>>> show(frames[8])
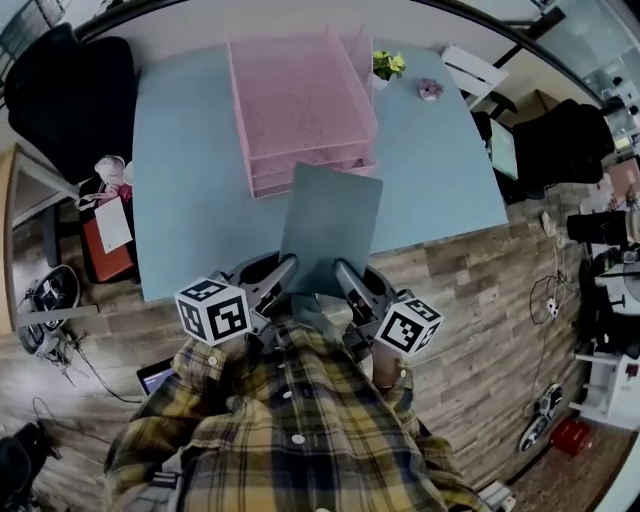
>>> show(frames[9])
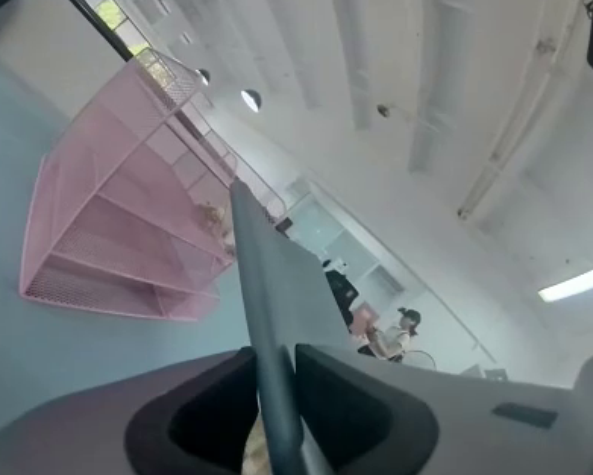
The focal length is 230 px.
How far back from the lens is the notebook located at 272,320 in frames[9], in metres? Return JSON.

{"answer_m": 0.11}

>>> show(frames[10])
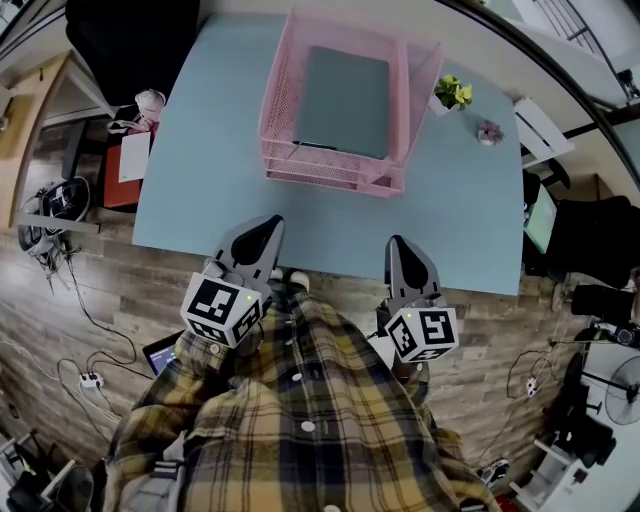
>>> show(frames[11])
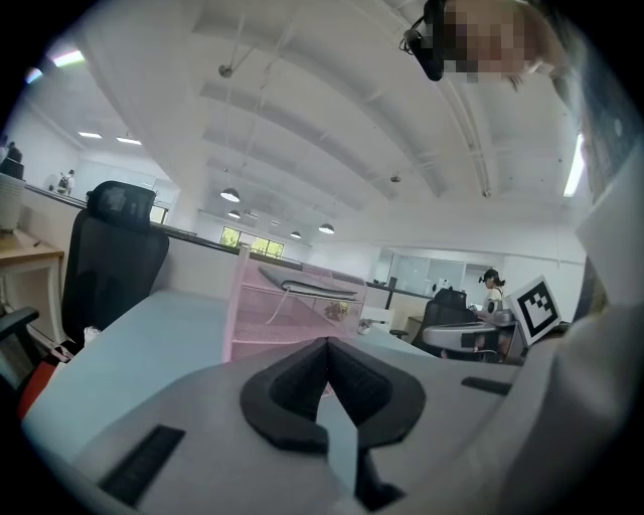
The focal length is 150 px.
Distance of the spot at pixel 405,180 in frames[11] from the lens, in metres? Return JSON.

{"answer_m": 3.20}

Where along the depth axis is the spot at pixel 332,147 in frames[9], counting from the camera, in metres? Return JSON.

{"answer_m": 4.46}

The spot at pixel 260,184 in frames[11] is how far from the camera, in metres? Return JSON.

{"answer_m": 4.29}

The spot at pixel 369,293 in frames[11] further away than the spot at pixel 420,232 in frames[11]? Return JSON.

{"answer": false}

